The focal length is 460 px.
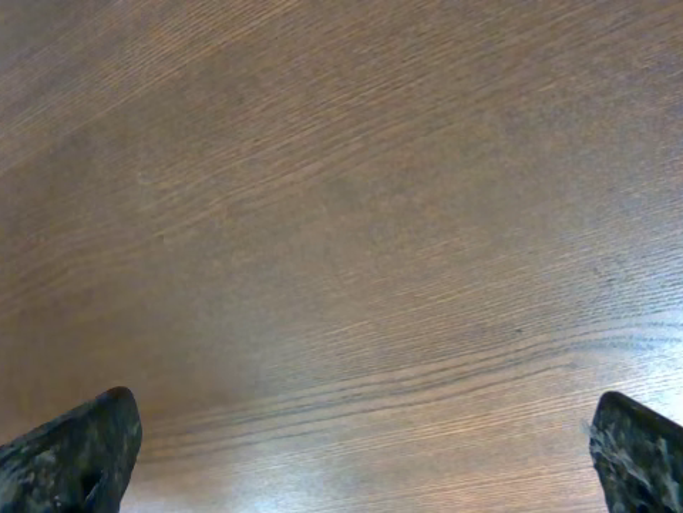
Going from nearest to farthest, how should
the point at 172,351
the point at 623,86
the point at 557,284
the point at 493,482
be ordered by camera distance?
the point at 623,86, the point at 557,284, the point at 493,482, the point at 172,351

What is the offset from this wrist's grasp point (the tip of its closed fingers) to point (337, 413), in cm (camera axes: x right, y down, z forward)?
(-0.7, 8.3, 25.0)

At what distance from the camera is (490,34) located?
0.26 metres

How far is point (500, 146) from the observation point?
0.879 feet

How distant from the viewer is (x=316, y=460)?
0.36m

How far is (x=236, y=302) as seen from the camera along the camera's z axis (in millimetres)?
345

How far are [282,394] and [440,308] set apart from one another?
0.460 feet

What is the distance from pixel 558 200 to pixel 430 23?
5.00 inches

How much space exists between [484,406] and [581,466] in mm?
76

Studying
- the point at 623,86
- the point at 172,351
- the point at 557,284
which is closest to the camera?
the point at 623,86

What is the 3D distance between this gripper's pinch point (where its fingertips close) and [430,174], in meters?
0.21

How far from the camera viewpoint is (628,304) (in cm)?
26.9

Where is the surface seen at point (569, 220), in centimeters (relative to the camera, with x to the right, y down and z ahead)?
(13.6, -2.2, 26.7)

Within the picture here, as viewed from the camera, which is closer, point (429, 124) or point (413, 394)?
point (429, 124)

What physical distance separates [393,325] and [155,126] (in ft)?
0.71

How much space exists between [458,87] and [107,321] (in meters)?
0.32

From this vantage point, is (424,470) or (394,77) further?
(424,470)

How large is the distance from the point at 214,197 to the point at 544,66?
0.23 metres

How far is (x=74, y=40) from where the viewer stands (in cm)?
32.9

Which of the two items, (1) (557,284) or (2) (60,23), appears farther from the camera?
(2) (60,23)

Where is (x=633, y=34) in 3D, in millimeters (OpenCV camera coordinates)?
(156, -118, 236)

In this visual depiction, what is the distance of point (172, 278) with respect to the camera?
0.36 m

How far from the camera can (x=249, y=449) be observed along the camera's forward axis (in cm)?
37.6

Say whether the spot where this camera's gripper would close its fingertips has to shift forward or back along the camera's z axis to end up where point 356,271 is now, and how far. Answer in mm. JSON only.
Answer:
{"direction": "forward", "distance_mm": 218}

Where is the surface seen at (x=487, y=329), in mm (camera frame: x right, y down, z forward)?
(96, 48, 297)

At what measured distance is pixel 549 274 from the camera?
0.28 m

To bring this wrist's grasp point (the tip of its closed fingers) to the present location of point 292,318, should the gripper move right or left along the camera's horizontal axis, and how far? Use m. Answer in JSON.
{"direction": "left", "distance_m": 0.039}
